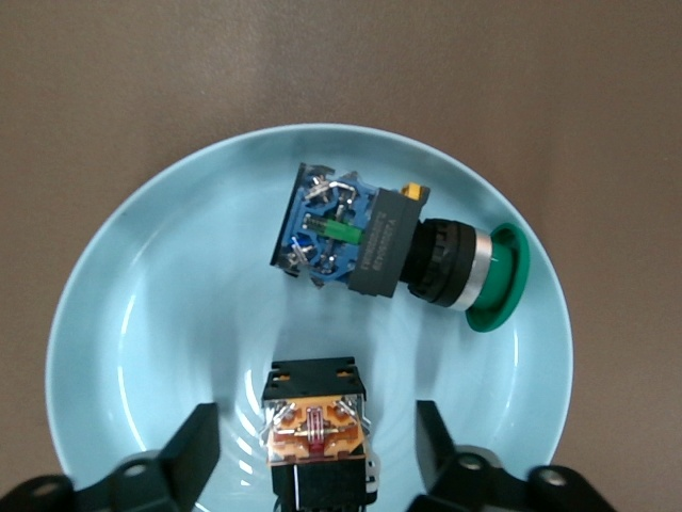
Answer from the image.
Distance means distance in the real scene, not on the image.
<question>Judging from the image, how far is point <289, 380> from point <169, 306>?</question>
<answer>Roughly 2.0 inches</answer>
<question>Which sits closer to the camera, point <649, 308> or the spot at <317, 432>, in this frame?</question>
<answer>The spot at <317, 432></answer>
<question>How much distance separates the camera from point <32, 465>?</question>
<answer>Roughly 6.3 inches</answer>
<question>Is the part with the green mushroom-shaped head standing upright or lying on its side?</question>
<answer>It is lying on its side.</answer>
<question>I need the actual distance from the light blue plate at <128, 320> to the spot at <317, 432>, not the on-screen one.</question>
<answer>Roughly 3.1 inches</answer>
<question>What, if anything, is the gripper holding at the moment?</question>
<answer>Nothing</answer>
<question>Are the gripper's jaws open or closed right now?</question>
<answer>Open</answer>
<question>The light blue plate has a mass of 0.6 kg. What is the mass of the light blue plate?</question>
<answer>0.6 kg</answer>
